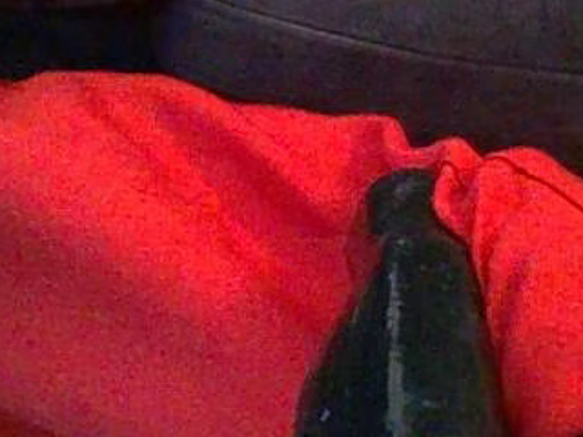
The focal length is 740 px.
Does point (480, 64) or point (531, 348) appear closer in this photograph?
point (531, 348)

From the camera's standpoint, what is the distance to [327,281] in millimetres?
107

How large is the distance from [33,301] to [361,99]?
0.21m

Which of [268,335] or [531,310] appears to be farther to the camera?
[268,335]

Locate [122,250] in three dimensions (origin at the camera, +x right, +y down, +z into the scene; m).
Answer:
(-0.026, 0.005, 0.119)

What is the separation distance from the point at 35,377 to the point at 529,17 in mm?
214

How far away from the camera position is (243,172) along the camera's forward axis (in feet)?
0.40

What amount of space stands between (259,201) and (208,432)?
3.6 centimetres

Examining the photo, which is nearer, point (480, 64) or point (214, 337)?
point (214, 337)

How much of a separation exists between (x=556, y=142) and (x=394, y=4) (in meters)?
0.10

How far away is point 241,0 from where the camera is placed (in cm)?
29.9

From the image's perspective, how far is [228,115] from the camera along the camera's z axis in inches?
5.13

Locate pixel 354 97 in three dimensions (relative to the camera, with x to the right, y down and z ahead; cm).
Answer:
(2.7, -5.3, 31.1)

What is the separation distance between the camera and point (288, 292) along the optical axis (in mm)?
110

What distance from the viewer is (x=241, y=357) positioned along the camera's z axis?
0.357ft

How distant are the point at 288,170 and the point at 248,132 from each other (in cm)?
1.3

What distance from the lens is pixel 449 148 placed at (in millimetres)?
95

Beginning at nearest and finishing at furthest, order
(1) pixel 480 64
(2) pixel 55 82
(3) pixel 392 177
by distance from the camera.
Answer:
(3) pixel 392 177, (2) pixel 55 82, (1) pixel 480 64

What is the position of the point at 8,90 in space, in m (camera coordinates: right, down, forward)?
(-0.057, -0.026, 0.153)

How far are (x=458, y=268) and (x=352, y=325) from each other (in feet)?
0.04

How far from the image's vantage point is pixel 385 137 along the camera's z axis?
0.12m

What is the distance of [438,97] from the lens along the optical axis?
0.30m

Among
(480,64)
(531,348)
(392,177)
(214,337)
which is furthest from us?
(480,64)
